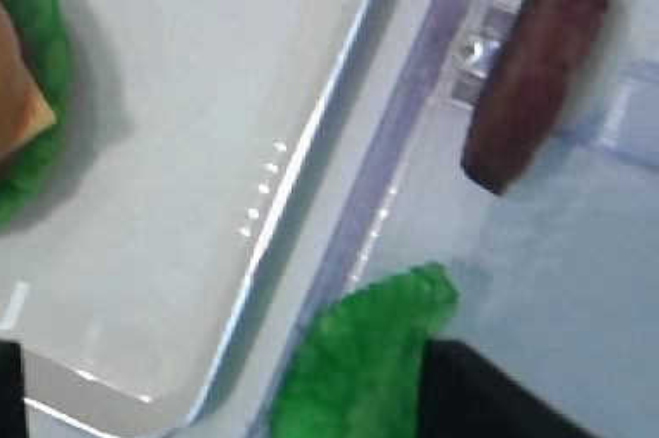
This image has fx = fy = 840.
[INFO] left or right from the gripper to the spare patty seen at (x=544, y=31): right
[INFO] the spare patty seen at (x=544, y=31) forward distance from tips along the gripper's pointing direction: 10 cm
